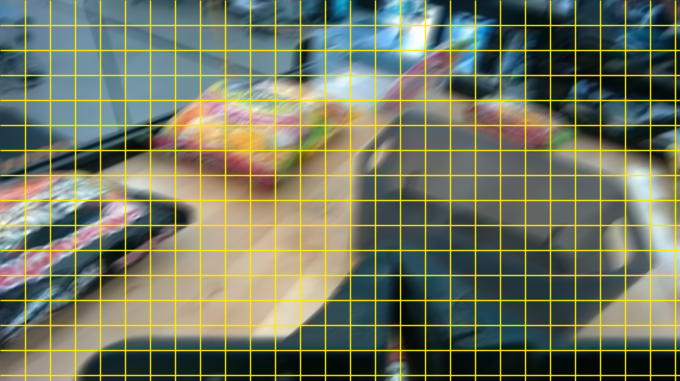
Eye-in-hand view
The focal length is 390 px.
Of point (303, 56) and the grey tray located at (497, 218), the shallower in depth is the grey tray located at (497, 218).
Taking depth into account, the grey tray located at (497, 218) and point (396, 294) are 12.5 inches apart.
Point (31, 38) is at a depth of 112.0 inches.
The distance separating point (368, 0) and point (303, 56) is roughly 179.4 inches.
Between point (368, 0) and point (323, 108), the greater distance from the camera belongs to point (368, 0).
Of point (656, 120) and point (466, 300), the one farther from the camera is point (656, 120).
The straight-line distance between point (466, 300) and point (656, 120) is 28.5 inches.
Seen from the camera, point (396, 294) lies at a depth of 3.5 inches.
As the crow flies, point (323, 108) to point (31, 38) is 132.4 inches.
